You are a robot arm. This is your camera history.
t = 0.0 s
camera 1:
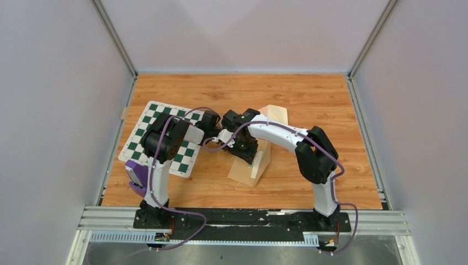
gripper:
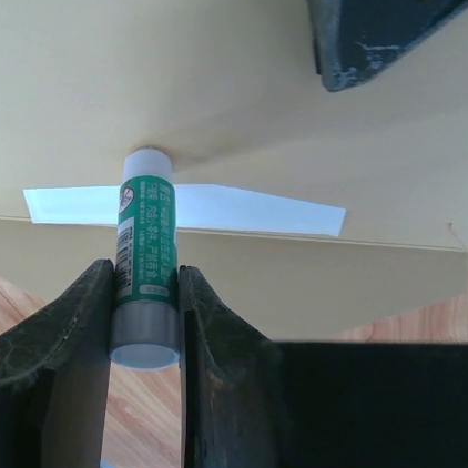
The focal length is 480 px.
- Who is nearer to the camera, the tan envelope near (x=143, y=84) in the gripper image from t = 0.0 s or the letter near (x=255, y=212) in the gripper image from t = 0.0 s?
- the tan envelope
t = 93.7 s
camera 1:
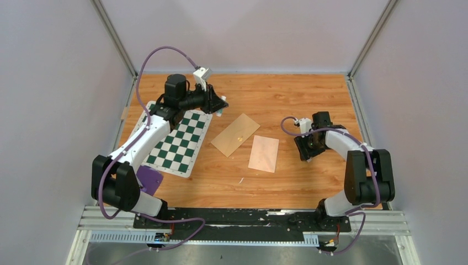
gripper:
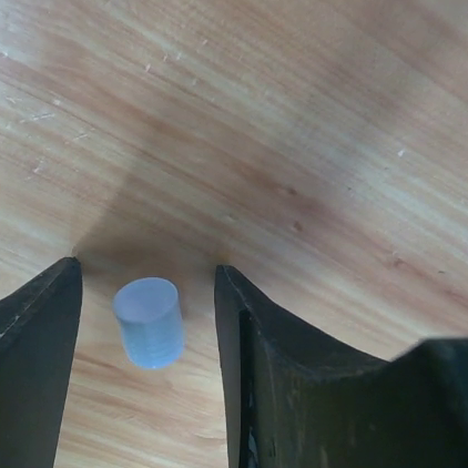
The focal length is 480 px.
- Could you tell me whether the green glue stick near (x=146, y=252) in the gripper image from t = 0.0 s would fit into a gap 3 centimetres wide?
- yes
